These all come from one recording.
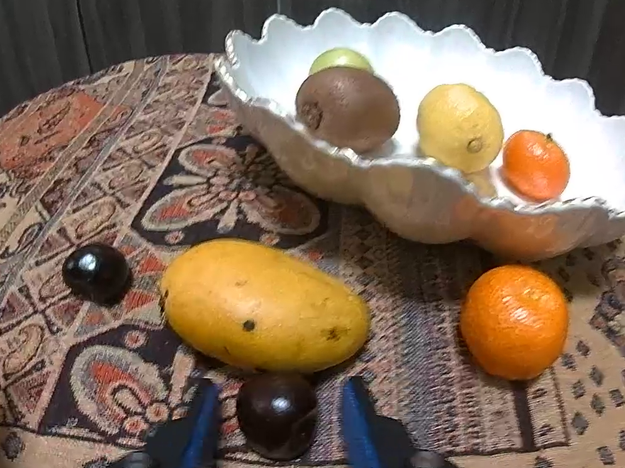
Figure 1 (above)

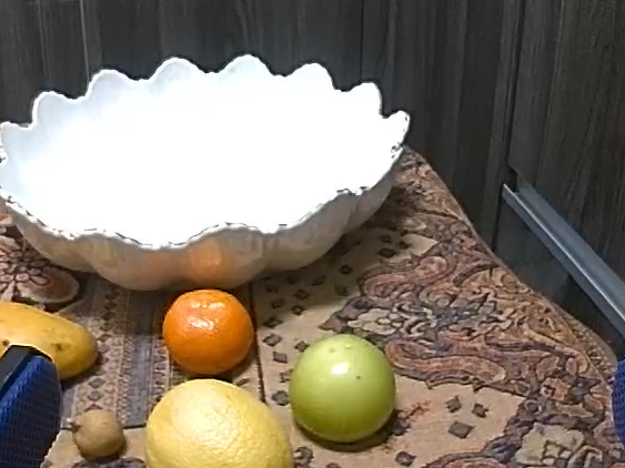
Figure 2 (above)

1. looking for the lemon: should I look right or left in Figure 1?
right
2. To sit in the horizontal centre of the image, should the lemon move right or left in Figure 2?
right
